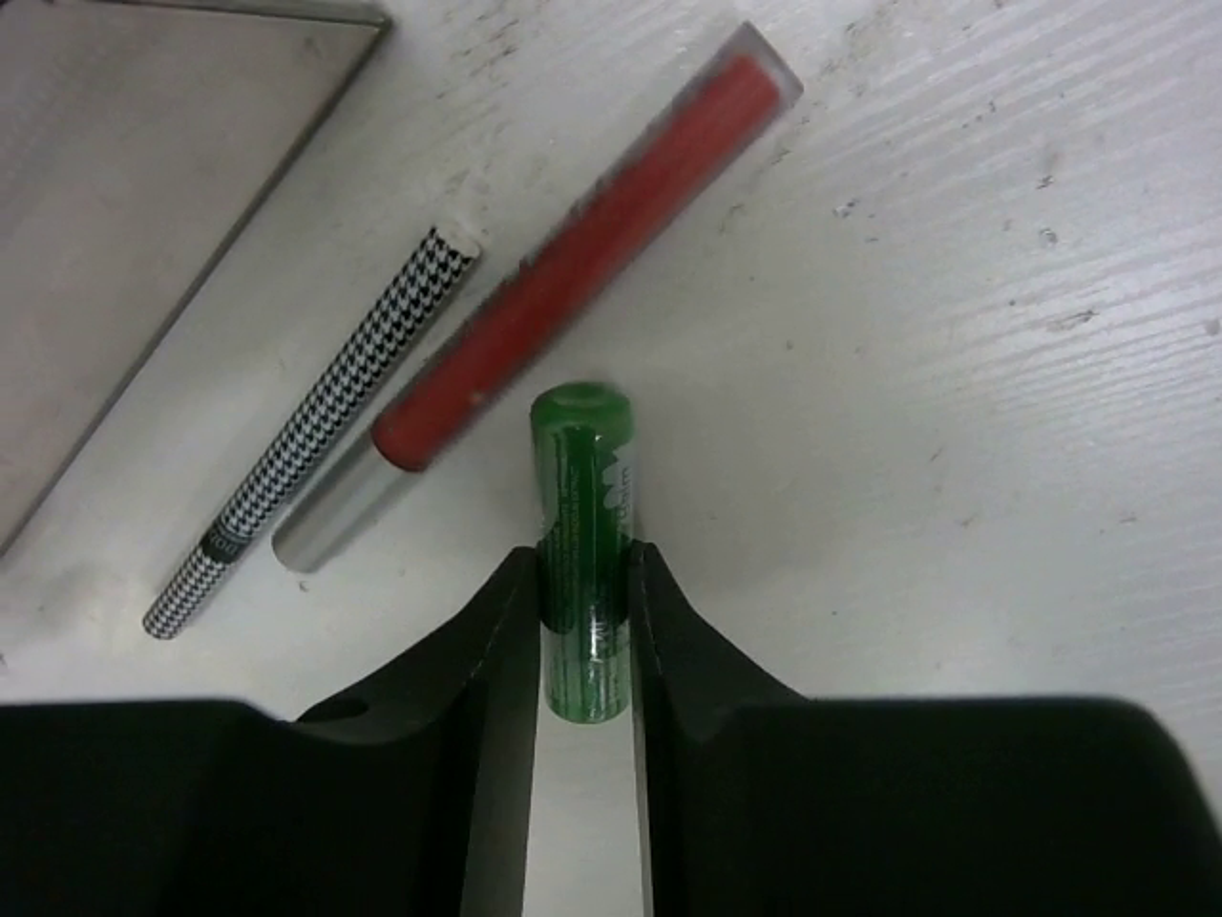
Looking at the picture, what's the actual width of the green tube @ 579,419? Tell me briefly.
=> 0.6 in, roughly.
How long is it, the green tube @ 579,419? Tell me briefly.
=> About 2.6 in, I think.
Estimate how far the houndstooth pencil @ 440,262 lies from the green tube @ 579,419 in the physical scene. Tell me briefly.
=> Straight line: 1.4 in.
